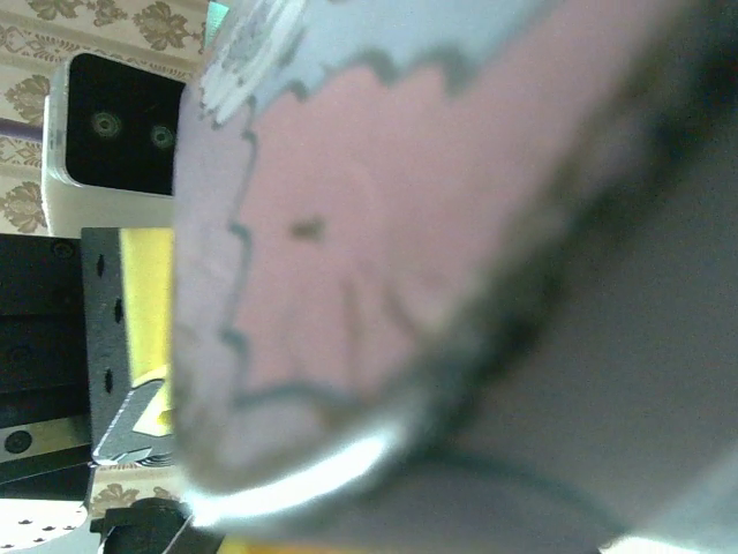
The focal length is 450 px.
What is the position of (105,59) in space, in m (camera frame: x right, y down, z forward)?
(-0.084, -0.068, 0.140)

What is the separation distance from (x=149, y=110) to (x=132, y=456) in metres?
0.110

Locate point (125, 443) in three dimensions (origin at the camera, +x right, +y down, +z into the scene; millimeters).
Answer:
(-61, 41, 110)

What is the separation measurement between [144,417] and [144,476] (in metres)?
0.674

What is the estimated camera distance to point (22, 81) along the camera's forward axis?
583mm

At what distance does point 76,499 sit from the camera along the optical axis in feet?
0.681

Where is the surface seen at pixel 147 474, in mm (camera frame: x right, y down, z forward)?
(-332, 292, 657)

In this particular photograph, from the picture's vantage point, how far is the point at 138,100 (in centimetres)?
14.9

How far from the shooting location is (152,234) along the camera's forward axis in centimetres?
9.5

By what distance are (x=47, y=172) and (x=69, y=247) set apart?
3.6cm

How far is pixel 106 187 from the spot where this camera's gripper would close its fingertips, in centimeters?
12.2

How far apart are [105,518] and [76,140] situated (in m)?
0.352

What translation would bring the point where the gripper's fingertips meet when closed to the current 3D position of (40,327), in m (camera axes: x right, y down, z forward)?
(-0.095, -0.021, 0.032)

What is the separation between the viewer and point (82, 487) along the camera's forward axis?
0.210 meters

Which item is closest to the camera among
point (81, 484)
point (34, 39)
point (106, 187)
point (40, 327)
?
point (40, 327)

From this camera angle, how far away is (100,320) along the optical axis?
10.6cm

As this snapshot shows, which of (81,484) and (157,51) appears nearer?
(81,484)

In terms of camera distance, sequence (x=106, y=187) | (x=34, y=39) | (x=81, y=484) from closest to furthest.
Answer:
(x=106, y=187), (x=81, y=484), (x=34, y=39)

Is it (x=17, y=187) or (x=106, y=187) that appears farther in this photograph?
(x=17, y=187)

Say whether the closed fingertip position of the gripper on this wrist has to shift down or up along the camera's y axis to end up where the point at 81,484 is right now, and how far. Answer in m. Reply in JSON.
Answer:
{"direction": "down", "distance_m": 0.062}

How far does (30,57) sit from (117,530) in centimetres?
59.4

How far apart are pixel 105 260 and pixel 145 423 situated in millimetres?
39

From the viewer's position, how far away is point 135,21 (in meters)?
0.630

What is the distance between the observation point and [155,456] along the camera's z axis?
125 millimetres

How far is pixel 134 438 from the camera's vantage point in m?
0.110
